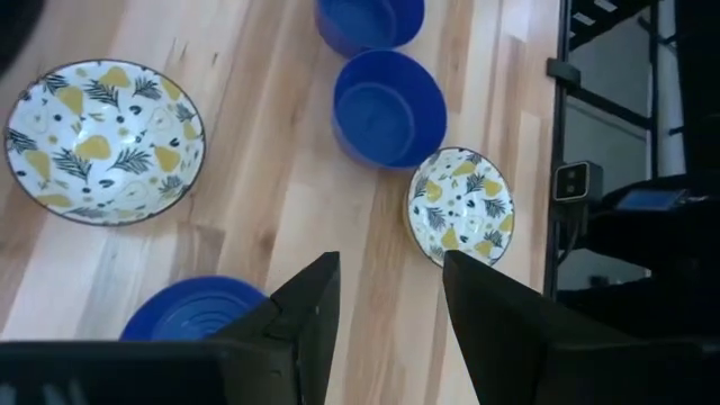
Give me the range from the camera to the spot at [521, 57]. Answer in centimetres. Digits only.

48.9

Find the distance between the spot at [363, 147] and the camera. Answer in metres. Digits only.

0.383

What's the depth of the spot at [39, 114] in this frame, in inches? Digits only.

10.1

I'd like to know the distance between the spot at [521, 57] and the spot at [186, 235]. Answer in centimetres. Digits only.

46.5

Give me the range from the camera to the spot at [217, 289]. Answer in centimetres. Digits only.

29.8

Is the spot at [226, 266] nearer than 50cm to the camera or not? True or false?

True

